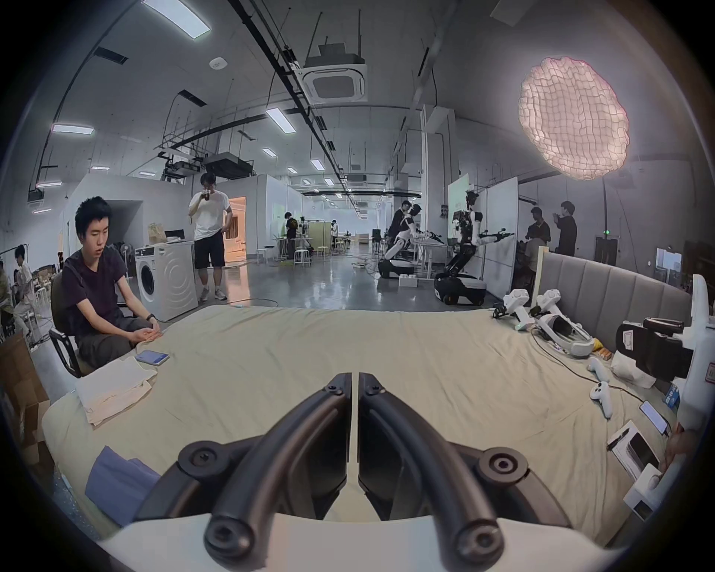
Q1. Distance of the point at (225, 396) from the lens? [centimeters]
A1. 40.2 cm

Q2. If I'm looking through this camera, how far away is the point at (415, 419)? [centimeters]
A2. 6.6 cm

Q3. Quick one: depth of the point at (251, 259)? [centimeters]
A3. 637.2 cm

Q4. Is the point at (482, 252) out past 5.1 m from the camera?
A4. no

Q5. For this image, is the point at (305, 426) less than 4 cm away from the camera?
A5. no

